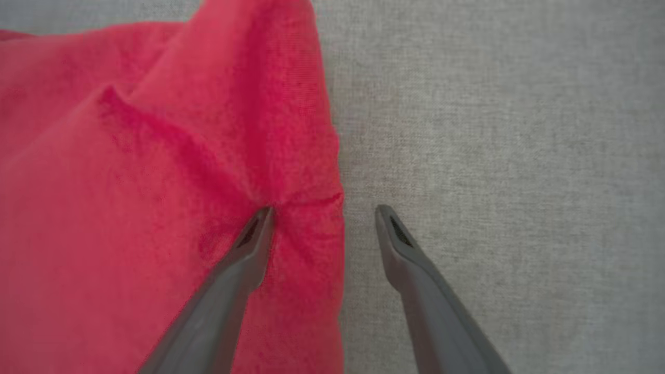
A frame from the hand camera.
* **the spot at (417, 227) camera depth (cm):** 10.7
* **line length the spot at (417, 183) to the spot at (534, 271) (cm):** 5.9
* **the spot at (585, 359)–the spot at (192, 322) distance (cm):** 14.8
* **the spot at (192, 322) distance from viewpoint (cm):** 6.3
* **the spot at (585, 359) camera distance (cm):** 9.8
